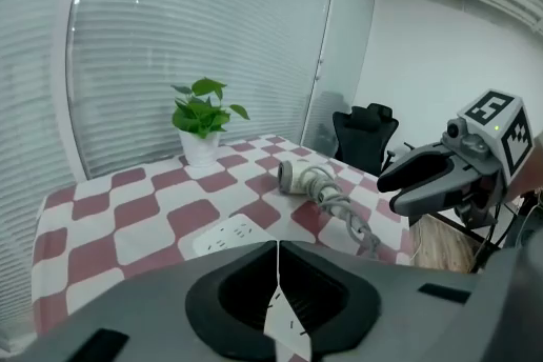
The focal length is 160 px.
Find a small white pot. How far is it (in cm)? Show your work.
Position in the image: (199, 152)
Endpoints: (183, 148), (216, 149)
Span in pixels = √((216 − 183)² + (149 − 148)²) = 33 px
Physical span ≈ 7.9 cm
Depth = focal length × physical span / span in pixels = 160 × 7.9 / 33 = 38.3 cm
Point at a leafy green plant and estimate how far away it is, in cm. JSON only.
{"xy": [193, 111], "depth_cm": 32.8}
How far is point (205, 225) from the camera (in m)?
0.24
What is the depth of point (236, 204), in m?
0.29
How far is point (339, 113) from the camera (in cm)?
117.4
